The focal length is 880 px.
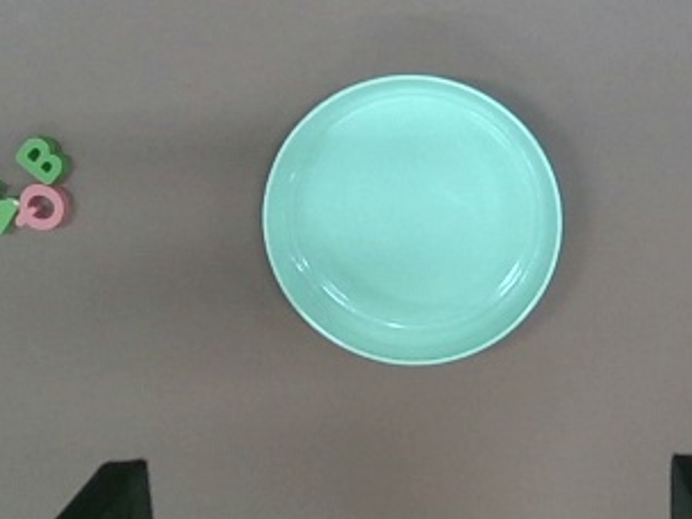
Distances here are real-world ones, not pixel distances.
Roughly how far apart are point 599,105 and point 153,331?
1.162 ft

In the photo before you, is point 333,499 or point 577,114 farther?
point 333,499

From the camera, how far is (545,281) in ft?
1.894

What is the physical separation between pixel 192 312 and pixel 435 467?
20.8cm

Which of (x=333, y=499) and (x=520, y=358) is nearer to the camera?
(x=520, y=358)

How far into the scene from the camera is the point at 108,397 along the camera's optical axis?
0.689 m

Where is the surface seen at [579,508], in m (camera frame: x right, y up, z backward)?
(0.171, -0.181, -0.651)

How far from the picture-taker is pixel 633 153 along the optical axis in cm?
56.8

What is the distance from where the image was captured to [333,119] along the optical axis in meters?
0.584

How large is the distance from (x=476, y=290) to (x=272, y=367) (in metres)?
0.160

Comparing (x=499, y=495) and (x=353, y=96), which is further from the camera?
(x=499, y=495)

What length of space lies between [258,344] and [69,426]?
0.525ft

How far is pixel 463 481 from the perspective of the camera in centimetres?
66.0

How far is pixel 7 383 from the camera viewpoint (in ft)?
2.297

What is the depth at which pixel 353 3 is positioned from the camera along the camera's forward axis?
57.3 centimetres

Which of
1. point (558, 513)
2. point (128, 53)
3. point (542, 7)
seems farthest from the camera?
point (558, 513)

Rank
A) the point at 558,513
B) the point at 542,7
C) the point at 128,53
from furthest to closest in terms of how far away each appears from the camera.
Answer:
1. the point at 558,513
2. the point at 128,53
3. the point at 542,7

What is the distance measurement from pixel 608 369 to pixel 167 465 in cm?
33.3

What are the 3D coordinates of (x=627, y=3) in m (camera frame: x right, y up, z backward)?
(0.182, 0.166, -0.541)

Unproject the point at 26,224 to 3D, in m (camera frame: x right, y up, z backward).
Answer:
(-0.221, 0.027, -0.652)

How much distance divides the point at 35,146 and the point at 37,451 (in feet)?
0.767

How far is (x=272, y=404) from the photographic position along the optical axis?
667 millimetres

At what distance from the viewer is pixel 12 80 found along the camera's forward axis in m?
0.630
